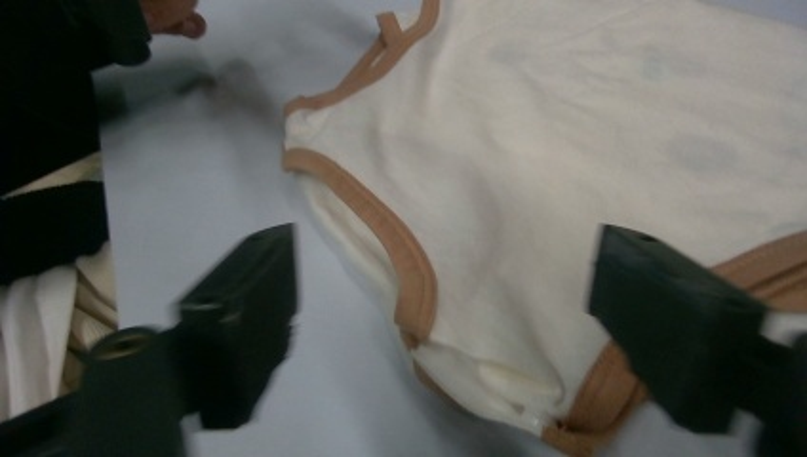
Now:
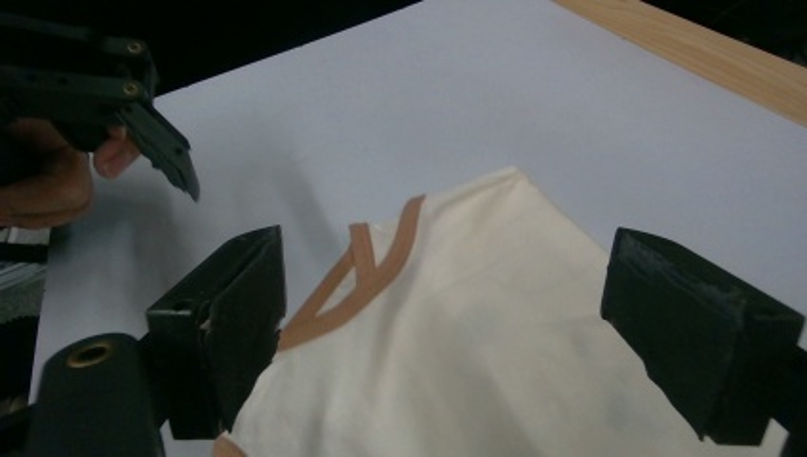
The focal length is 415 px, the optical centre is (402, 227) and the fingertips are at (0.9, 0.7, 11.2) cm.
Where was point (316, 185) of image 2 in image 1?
[339, 3]
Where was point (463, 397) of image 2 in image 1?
[505, 92]
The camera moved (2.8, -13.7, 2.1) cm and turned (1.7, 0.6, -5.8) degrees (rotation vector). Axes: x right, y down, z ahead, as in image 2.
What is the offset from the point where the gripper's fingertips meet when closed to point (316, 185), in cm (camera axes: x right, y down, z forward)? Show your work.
In image 1: (339, 3)
Lens distortion: small
Corrected for the turn = (339, 3) rotated by (-1.7, -0.6, 5.8) degrees = (358, 13)
Parallax in y = 13 − 185 = -172 px
Pixels from centre = 13 − 227 = -214 px
Depth = (focal length × move down − pixels from centre × move ahead) / parallax = (415 × (-13.7) − (-214) × 2.1) / (-172) = (-5685.5 − (-449.4)) / (-172) = -5236.1 / (-172) = 30.4 cm
Right of the camera = (x − centre x) × depth / focal length = (316 − 402) × 30.4 / 415 = -6.3 cm
Down from the camera = (y − centre y) × depth / focal length = (185 − 227) × 30.4 / 415 = -3.1 cm
From the fingertips = (right, down, depth) − fingertips = (-6.3, -3.1, 30.4) − (0.9, 0.7, 11.2) = (-7.2, -3.8, 19.2) cm
Between the fingers? no
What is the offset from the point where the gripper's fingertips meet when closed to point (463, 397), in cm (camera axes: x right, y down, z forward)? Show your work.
In image 1: (505, 92)
Lens distortion: small
Corrected for the turn = (505, 92) rotated by (-1.7, -0.6, 5.8) degrees = (512, 117)
Parallax in y = 117 − 397 = -280 px
Pixels from centre = 117 − 227 = -110 px
Depth = (focal length × move down − pixels from centre × move ahead) / parallax = (415 × (-13.7) − (-110) × 2.1) / (-280) = (-5685.5 − (-231)) / (-280) = -5454.5 / (-280) = 19.5 cm
Right of the camera = (x − centre x) × depth / focal length = (463 − 402) × 19.5 / 415 = 2.9 cm
Down from the camera = (y − centre y) × depth / focal length = (397 − 227) × 19.5 / 415 = 8.0 cm
From the fingertips = (right, down, depth) − fingertips = (2.9, 8.0, 19.5) − (0.9, 0.7, 11.2) = (2.0, 7.3, 8.3) cm
Between the fingers? no
